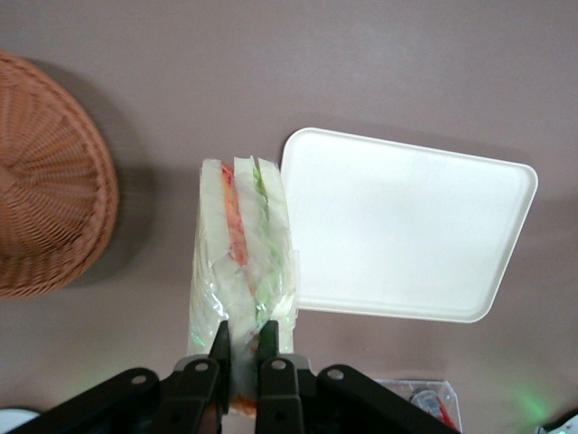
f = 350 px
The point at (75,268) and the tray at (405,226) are 45.3cm apart.
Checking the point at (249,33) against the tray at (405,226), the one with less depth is the point at (249,33).
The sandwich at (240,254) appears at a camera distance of 15.7cm.
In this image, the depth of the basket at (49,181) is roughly 43.6cm.
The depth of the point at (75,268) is 43.8cm.
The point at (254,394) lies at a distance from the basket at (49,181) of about 43.9cm.
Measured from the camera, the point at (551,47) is 46.1cm away.
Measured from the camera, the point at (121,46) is 41.3cm away.
